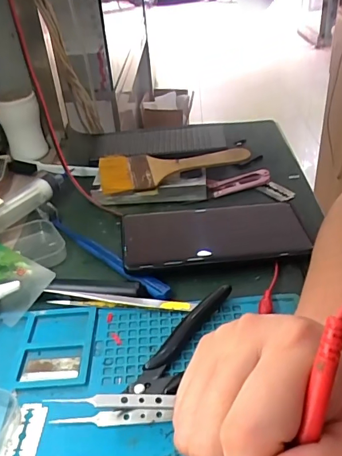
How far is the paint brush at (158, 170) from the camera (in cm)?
46.6
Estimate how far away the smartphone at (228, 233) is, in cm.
38.7
